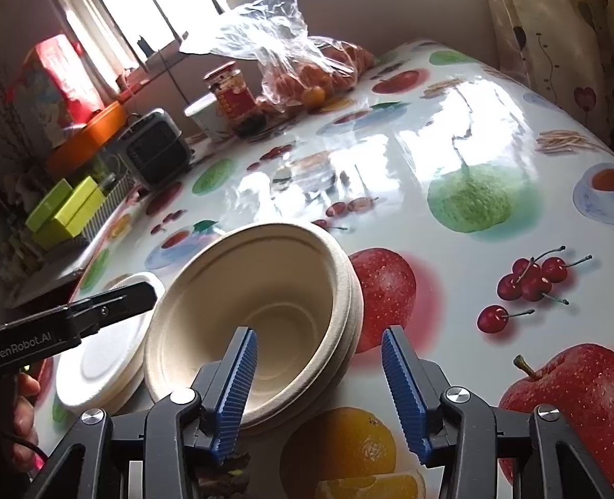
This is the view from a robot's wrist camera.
The vector from the fruit-printed tabletop at (499, 210) to the stacked beige paper bowls at (259, 308) has a length of 0.18 m.
Of the fruit-printed tabletop at (499, 210) and the fruit-print tablecloth at (472, 148), the shallower in depth is the fruit-printed tabletop.
Pixel (582, 215) and the fruit-print tablecloth at (472, 148) sit about 0.13 m from each other.
Measured from the camera, the farther of pixel (444, 85) and pixel (434, 436) is pixel (444, 85).
Looking through the camera, the stacked beige paper bowls at (259, 308) is about 0.21 m away.
